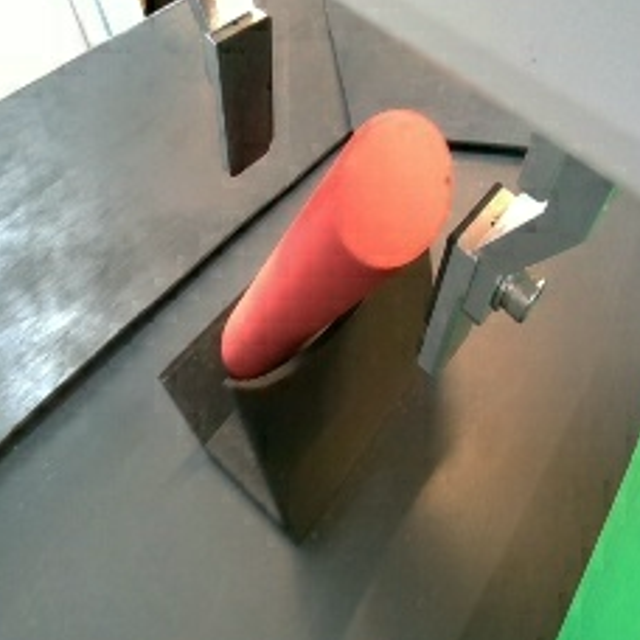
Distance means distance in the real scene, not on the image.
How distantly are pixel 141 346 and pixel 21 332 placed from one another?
0.09m

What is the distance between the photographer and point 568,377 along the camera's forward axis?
0.21 m

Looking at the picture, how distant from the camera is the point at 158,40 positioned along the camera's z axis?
1.460 ft

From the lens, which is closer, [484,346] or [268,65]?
[268,65]

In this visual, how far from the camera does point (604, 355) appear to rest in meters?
0.21

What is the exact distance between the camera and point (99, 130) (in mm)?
395

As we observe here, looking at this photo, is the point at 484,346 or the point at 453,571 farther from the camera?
the point at 484,346

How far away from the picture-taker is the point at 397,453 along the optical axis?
0.702 ft

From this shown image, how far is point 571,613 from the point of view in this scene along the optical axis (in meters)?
0.11

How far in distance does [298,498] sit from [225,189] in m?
0.29

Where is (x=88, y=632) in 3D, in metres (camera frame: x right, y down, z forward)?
(-0.109, 0.110, 0.199)

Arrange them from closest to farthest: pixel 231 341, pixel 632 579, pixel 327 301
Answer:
pixel 632 579 < pixel 327 301 < pixel 231 341

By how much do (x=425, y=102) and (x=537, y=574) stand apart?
33.9 centimetres

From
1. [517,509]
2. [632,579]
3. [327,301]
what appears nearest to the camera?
[632,579]

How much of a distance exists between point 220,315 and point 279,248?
10.1cm

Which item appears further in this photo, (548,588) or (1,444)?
(1,444)

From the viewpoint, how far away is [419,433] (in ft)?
0.71

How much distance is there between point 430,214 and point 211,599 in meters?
0.15

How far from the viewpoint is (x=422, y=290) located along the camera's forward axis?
0.754 feet

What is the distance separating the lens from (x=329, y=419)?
0.20 metres

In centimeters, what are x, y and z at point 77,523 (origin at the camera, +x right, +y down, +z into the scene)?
(-14.0, 8.8, 24.4)

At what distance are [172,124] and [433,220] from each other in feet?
1.15

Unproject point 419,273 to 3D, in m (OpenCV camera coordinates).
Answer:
(0.050, -0.018, 0.225)
